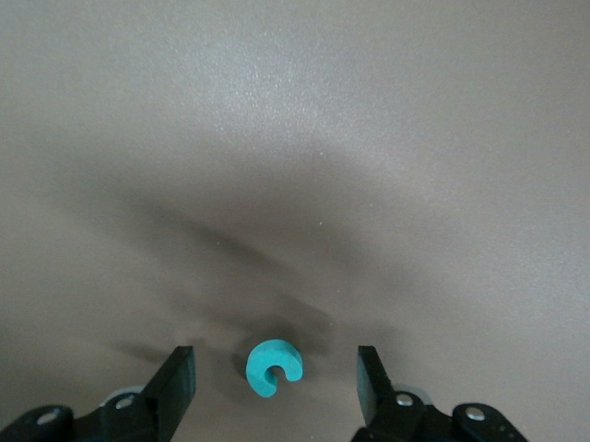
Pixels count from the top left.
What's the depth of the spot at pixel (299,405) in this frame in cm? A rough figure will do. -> approximately 17 cm
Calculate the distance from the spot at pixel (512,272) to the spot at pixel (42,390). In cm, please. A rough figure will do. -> approximately 22 cm
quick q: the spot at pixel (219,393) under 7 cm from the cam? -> no
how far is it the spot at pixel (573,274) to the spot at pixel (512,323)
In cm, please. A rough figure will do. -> approximately 4 cm
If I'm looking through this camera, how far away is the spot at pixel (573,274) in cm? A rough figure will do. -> approximately 17 cm
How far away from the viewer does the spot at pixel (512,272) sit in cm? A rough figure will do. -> approximately 16 cm
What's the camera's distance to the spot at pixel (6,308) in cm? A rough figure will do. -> approximately 15 cm
